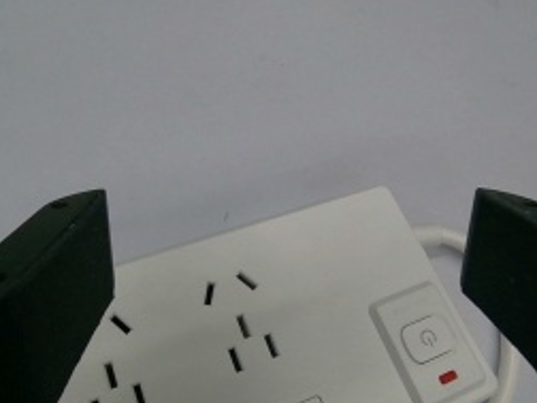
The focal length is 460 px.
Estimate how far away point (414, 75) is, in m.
0.257
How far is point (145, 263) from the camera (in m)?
0.161
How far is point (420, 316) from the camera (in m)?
0.164
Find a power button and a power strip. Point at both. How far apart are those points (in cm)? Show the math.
Power button: at (429, 340), depth ≈ 16.0 cm
Power strip: at (282, 355), depth ≈ 15.3 cm
Difference across the image ≈ 5.1 cm
Depth difference = 16.0 - 15.3 = 0.7 cm
Total distance = sqrt(difference across the image^2 + depth difference^2) = sqrt(5.1^2 + 0.7^2) = 5.1 cm
